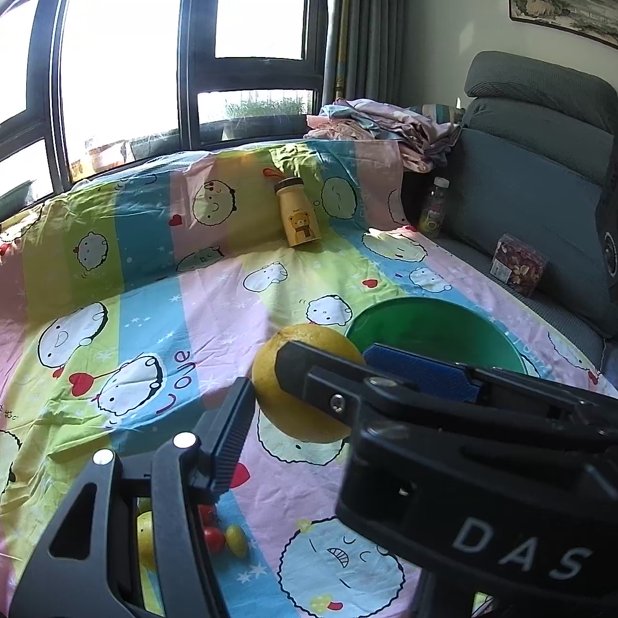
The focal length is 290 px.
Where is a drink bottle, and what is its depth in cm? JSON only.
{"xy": [435, 207], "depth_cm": 67.5}
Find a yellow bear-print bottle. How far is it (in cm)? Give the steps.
Pixel: (299, 217)
Edge pixels: (280, 215), (313, 206)
Size in pixels = √((313 - 280)² + (215 - 206)²) = 34 px
Real size ≈ 6.8 cm
Distance from the camera = focal length × real size / size in pixels = 290 × 6.8 / 34 = 58.0 cm
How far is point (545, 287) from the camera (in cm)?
53.5
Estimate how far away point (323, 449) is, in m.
0.26
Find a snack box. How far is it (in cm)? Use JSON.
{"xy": [518, 264], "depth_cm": 51.7}
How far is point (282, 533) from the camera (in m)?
0.19
